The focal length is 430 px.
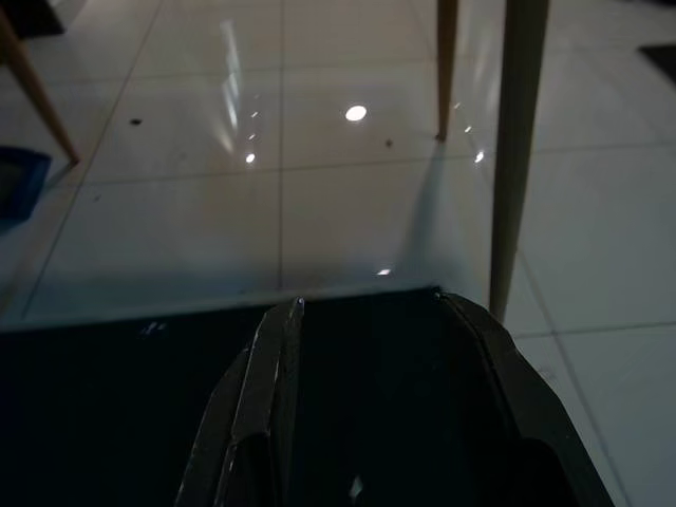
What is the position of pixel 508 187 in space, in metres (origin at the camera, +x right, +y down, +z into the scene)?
(0.249, -0.090, 0.631)

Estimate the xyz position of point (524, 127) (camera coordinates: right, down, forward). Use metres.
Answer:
(0.245, -0.160, 0.566)

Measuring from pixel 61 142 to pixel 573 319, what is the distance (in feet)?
4.418

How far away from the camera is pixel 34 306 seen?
95.4 centimetres

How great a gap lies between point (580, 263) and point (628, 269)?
0.103m

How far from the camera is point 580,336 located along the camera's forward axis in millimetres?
866

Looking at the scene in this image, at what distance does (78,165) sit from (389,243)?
3.100ft

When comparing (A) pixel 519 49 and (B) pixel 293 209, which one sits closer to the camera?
(A) pixel 519 49

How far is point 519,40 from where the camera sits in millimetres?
498

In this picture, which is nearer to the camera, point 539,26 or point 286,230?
point 539,26

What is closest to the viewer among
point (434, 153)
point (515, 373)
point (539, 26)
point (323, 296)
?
point (515, 373)

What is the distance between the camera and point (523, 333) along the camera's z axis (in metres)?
0.869

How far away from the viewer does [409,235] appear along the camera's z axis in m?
1.027

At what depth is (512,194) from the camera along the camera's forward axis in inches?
25.05

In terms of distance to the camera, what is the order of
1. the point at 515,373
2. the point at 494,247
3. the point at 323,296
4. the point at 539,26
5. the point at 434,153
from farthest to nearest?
the point at 434,153 > the point at 323,296 > the point at 494,247 > the point at 539,26 > the point at 515,373

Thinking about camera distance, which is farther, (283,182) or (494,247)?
(283,182)

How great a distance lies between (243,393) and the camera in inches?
2.80

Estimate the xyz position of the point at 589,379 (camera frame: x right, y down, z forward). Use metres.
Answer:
(0.476, 0.247, 0.814)

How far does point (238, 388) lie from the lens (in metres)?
0.071

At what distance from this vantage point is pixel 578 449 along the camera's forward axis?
6.3 centimetres

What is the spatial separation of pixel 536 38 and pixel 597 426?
0.661 meters

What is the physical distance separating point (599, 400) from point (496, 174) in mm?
487
